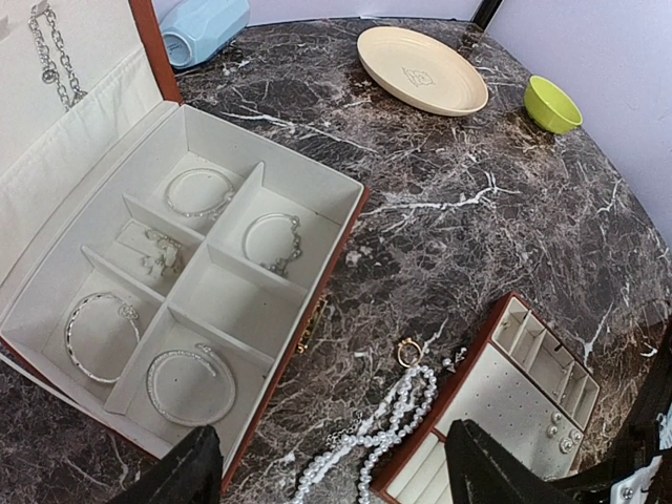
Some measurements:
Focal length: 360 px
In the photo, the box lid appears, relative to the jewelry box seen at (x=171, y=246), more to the left.
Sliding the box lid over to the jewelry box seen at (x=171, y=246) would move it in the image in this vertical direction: down.
